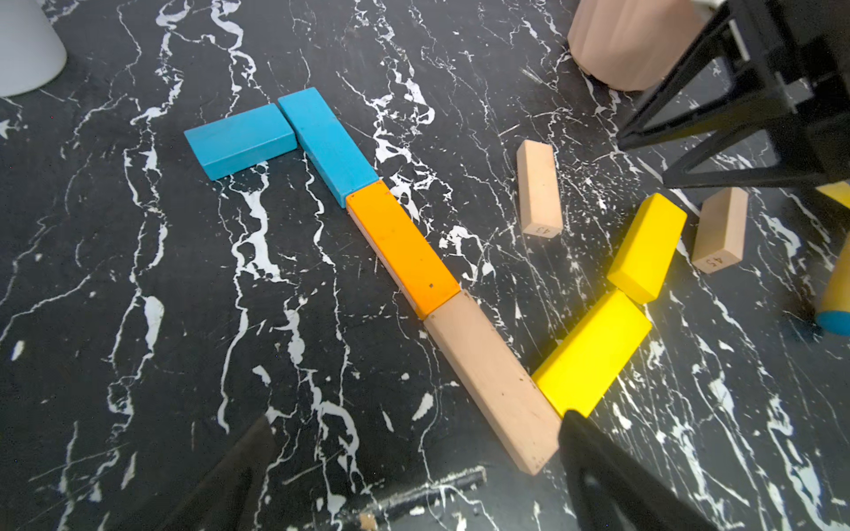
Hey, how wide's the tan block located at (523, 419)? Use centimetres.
Just about 3.1 cm.
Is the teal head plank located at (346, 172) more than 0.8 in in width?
yes
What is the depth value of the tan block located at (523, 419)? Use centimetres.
The camera is 15.4 cm from the tan block located at (523, 419).
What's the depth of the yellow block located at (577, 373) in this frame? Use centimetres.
The camera is 16.7 cm from the yellow block located at (577, 373).
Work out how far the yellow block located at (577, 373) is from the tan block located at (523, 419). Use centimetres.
Close to 4.1 cm.
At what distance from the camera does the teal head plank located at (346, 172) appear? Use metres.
It's 0.196 m away.
